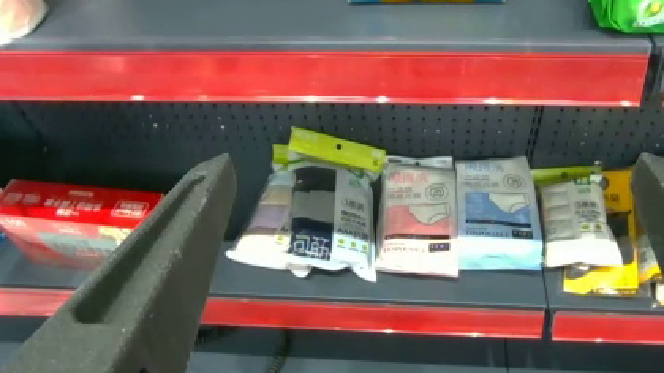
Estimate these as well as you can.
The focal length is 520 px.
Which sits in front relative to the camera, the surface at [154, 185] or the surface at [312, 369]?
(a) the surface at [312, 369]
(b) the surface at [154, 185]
(b) the surface at [154, 185]
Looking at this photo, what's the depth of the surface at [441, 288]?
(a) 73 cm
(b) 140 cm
(a) 73 cm
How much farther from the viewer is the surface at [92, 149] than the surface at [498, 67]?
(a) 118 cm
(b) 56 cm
(b) 56 cm
